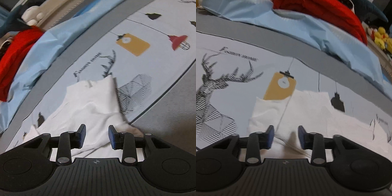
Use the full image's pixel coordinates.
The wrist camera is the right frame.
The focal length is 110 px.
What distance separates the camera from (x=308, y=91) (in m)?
0.29

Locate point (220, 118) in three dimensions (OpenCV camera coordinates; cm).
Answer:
(-13.5, 3.8, 17.5)

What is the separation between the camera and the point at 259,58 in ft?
0.96

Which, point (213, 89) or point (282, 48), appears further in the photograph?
point (282, 48)

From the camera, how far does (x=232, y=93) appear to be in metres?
0.21

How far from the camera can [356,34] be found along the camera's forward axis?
44.6 cm

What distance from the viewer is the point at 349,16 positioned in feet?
1.27

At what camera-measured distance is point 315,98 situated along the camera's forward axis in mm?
282

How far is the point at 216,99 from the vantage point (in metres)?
0.19

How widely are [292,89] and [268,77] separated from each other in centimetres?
6.5

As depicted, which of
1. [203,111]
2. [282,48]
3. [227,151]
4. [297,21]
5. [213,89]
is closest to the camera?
[227,151]

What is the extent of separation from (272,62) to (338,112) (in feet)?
0.76

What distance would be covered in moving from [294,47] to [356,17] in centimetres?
47.1

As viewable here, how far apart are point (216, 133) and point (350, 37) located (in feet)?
2.06

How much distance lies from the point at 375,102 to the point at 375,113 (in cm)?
7.4

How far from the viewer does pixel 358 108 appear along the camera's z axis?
35.1 centimetres

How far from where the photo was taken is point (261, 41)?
34.6 cm

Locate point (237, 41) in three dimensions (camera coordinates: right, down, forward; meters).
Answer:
(-0.184, -0.190, 0.306)

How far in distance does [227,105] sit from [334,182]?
0.21 m

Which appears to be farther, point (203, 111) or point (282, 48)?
point (282, 48)

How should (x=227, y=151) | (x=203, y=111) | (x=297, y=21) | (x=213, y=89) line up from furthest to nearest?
(x=297, y=21) > (x=213, y=89) > (x=203, y=111) > (x=227, y=151)

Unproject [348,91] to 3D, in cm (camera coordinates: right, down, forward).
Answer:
(19.6, -2.4, 37.4)
